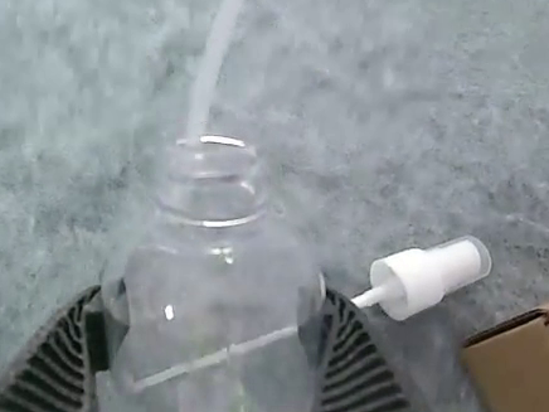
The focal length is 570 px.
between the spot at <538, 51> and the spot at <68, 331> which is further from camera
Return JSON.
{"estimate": "spot at <538, 51>"}

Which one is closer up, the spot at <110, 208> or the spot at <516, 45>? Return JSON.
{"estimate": "spot at <110, 208>"}

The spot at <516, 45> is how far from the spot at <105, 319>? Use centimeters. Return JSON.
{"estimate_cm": 26.8}

